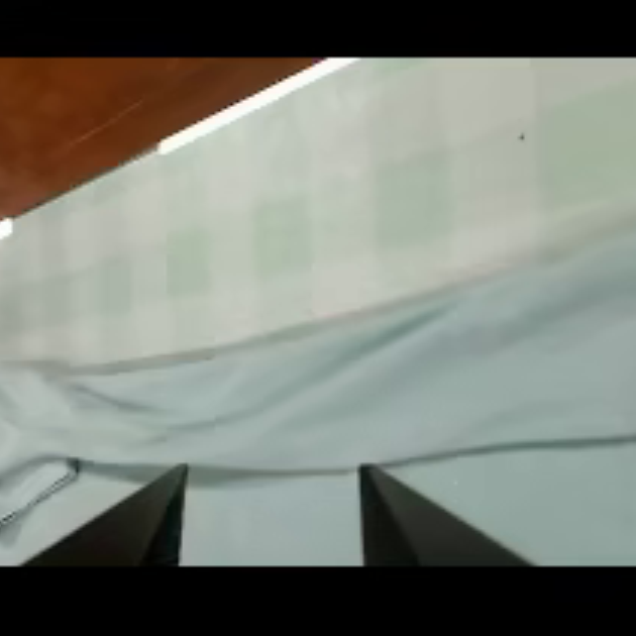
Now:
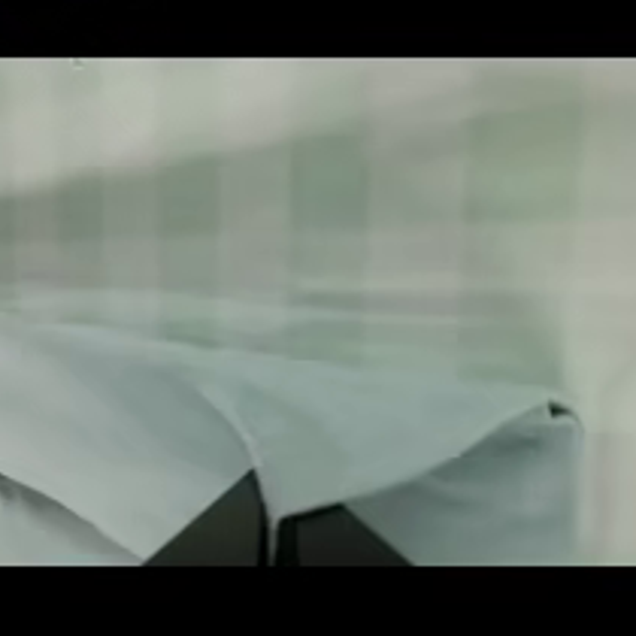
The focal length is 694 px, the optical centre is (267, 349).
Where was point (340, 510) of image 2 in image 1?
on the gripper
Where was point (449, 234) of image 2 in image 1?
[548, 424]
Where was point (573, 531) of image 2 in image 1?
out of view
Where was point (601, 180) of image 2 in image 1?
out of view
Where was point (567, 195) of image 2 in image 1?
out of view
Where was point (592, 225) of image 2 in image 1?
out of view
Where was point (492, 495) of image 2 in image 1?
out of view
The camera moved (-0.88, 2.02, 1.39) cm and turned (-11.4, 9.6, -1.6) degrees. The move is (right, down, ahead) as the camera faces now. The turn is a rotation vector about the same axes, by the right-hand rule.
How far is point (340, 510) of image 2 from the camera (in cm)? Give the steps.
In image 1: it moves with the camera, so can't triangulate
Depth by eye ~ 15.9 cm
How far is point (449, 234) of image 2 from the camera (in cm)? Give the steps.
In image 1: (548, 424)
Lens distortion: small
With the camera's turn undone = (548, 424) rotated by (11.4, -9.6, 1.6) degrees = (419, 291)
Parallax in y = 291 - 234 = 57 px
Pixels from centre = 291 - 349 = -58 px
Depth = (focal length * move down - pixels from centre * move ahead) / parallax = (694 * 2.02 - (-58) * 1.39) / 57 = (1401.88 - (-80.62)) / 57 = 1482.5 / 57 = 26.0 cm
